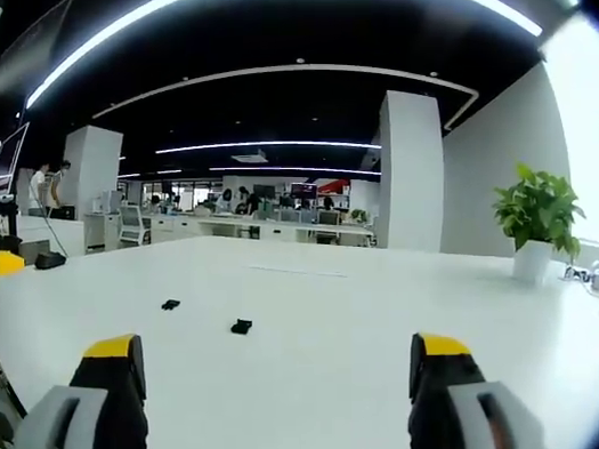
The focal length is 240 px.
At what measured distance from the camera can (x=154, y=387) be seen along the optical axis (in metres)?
0.139

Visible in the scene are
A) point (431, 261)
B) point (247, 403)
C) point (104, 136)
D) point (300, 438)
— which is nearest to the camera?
point (300, 438)

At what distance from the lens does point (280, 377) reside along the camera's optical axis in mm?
190

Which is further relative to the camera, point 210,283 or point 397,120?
point 397,120

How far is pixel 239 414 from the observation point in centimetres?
13.4

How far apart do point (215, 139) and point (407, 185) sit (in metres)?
4.016

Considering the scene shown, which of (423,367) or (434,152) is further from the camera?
(434,152)

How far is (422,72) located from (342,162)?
2.944 m

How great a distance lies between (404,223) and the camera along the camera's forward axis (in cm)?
280.4

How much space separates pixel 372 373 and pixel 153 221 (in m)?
3.474

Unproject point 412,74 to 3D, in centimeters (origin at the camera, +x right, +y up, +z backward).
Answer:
(135.8, 175.0, -220.6)

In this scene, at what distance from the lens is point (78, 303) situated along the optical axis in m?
0.235

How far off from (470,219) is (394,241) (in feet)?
3.521

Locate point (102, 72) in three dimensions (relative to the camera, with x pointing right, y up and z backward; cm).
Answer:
(-270.0, 222.9, -201.1)

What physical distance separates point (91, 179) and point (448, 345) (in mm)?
5659

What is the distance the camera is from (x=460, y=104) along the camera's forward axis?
2.404 m

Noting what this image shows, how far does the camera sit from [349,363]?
0.721 feet

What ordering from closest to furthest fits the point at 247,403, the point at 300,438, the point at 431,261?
the point at 300,438 < the point at 247,403 < the point at 431,261

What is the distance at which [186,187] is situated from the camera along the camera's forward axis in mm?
4867

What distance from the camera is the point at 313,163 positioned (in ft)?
16.525

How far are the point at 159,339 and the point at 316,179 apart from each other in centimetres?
497.4

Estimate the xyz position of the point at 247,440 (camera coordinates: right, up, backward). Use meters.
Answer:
(-0.031, -0.143, -0.109)

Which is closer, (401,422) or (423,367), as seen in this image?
(423,367)
